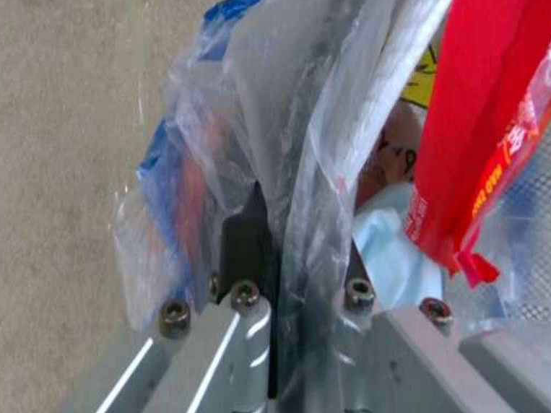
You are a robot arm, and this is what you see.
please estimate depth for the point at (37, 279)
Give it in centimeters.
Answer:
about 36.7 centimeters
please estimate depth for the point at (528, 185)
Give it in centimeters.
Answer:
about 21.0 centimeters
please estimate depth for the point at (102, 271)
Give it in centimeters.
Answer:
about 39.9 centimeters
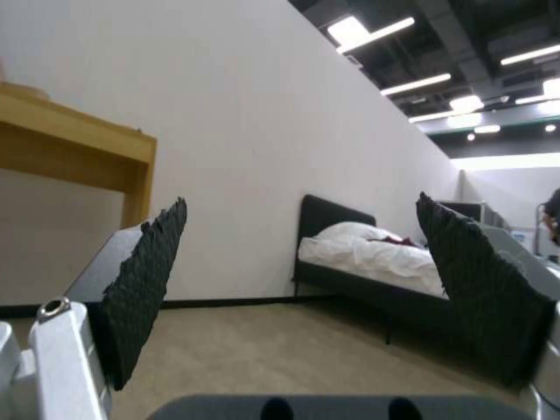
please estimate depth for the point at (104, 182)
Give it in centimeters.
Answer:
about 161.9 centimeters
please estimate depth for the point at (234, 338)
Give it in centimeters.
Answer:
about 171.4 centimeters
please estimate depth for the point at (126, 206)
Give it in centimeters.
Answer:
about 164.5 centimeters
